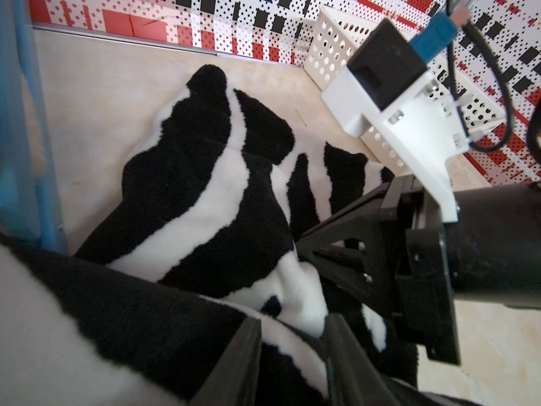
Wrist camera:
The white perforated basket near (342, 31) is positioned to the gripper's right.
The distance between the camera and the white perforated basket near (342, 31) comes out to 11.9 in.
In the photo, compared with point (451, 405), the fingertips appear higher.
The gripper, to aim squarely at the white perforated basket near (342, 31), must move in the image up.
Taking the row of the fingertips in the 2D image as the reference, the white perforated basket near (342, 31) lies above it.
